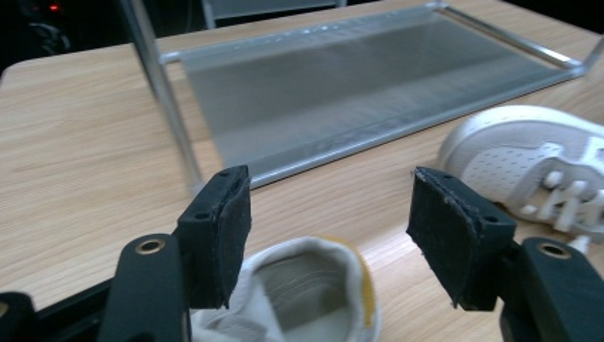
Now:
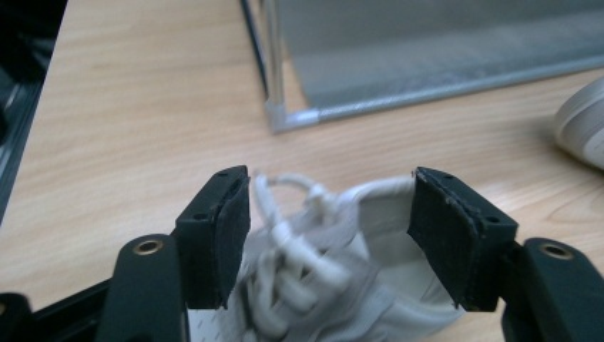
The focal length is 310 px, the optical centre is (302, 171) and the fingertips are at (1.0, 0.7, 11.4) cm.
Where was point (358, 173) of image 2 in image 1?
[278, 235]
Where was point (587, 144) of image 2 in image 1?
[463, 175]
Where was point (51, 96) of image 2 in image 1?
out of view
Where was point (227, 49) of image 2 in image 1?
[151, 136]
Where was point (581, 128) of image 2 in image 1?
[456, 165]
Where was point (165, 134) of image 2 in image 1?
[90, 227]
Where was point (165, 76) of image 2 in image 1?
[90, 169]
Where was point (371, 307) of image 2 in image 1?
out of view
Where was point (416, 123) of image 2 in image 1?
[329, 180]
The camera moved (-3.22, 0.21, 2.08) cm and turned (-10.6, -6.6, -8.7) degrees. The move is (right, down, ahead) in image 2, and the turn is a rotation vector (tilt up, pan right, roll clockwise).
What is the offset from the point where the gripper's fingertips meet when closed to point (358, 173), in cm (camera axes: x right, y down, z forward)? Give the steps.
Same point in image 1: (278, 235)
Lens distortion: small
Corrected for the turn = (278, 235) rotated by (10.6, 6.6, 8.7) degrees = (309, 175)
Disparity in x = 309 − 358 = -49 px
Pixels from centre = 309 − 302 = 7 px
Depth = (focal length × move right − pixels from centre × move ahead) / disparity = (310 × (-3.22) − 7 × 2.08) / (-49) = (-998.2 − 14.56) / (-49) = -1012.76 / (-49) = 20.7 cm
Right of the camera = (x − centre x) × depth / focal length = (358 − 302) × 20.7 / 310 = 3.7 cm
Down from the camera = (y − centre y) × depth / focal length = (173 − 171) × 20.7 / 310 = 0.1 cm
From the fingertips = (right, down, depth) − fingertips = (3.7, 0.1, 20.7) − (1.0, 0.7, 11.4) = (2.7, -0.6, 9.3) cm
Between the fingers? no
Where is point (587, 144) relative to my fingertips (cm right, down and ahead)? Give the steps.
Same point in image 1: (463, 175)
Lens distortion: small
Corrected for the turn = (463, 175) rotated by (10.6, 6.6, 8.7) degrees = (515, 145)
Disparity in x = 515 − 587 = -72 px
Pixels from centre = 515 − 302 = 213 px
Depth = (focal length × move right − pixels from centre × move ahead) / disparity = (310 × (-3.22) − 213 × 2.08) / (-72) = (-998.2 − 443.04) / (-72) = -1441.24 / (-72) = 20.0 cm
Right of the camera ≈ 18.6 cm
Down from the camera ≈ -1.7 cm
From the fingertips = (right, down, depth) − fingertips = (18.6, -1.7, 20.0) − (1.0, 0.7, 11.4) = (17.6, -2.4, 8.6) cm
Between the fingers? no
